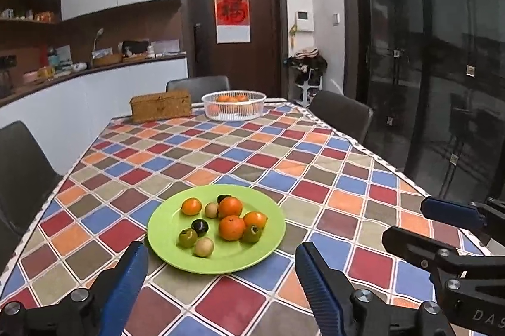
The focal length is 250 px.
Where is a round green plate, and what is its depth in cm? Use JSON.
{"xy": [167, 229], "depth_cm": 40.0}
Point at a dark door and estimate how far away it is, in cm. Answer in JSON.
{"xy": [266, 30], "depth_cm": 221.6}
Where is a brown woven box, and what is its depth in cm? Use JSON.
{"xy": [160, 106], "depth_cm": 99.3}
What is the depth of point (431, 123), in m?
1.102
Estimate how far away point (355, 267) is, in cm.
31.6
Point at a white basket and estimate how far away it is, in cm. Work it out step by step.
Pixel: (234, 106)
Opposite edges: (203, 105), (264, 105)
Size in pixels = 264 − 203 = 61 px
Real size ≈ 23.7 cm
Distance from the camera = focal length × real size ÷ size in pixels = 250 × 23.7 ÷ 61 = 97.1 cm
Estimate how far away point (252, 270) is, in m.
0.334
